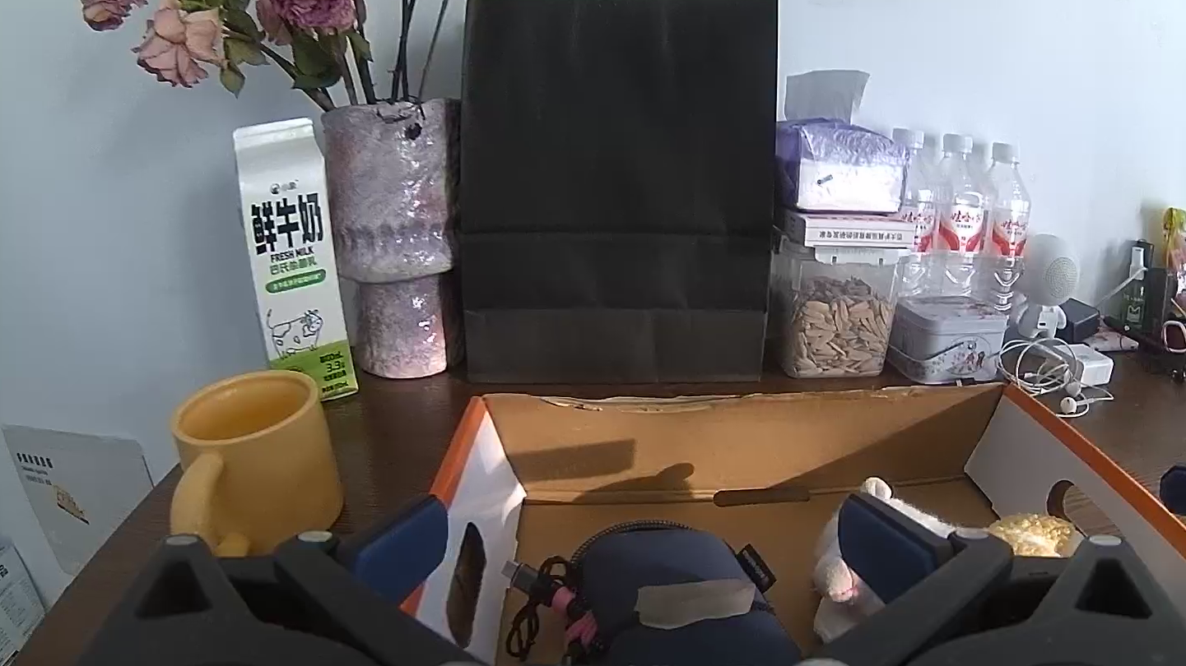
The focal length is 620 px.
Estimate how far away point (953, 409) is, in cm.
34.9
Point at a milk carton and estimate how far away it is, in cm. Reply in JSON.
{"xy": [290, 260], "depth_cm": 42.0}
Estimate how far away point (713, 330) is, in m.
0.51
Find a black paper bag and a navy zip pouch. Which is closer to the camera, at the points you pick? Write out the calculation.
Black paper bag: at (620, 186), depth ≈ 47.6 cm
Navy zip pouch: at (681, 589), depth ≈ 21.3 cm
Depths: 21.3 < 47.6
Answer: navy zip pouch
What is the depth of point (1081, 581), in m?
0.07
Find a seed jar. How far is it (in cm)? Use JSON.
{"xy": [838, 317], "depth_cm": 51.1}
